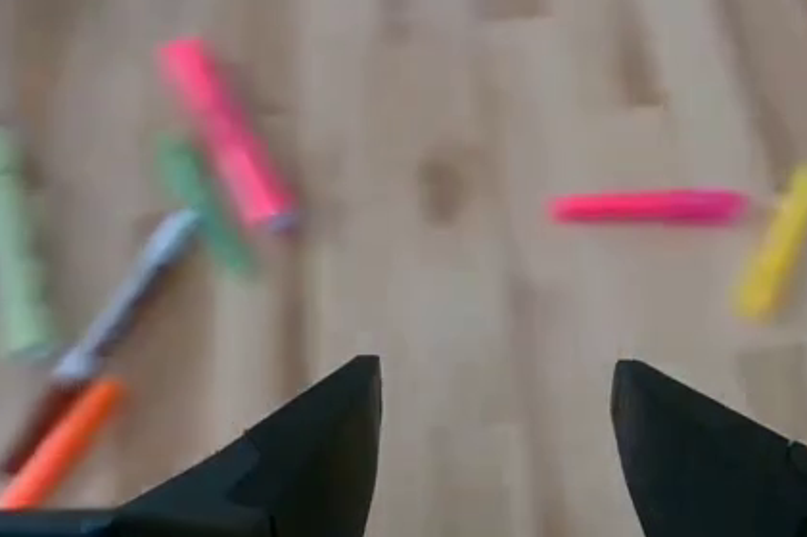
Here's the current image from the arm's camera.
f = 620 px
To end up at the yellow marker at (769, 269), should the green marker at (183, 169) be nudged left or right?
right
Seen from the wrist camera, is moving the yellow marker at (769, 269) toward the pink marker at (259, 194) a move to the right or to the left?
left
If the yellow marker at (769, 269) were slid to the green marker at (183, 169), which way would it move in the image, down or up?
up
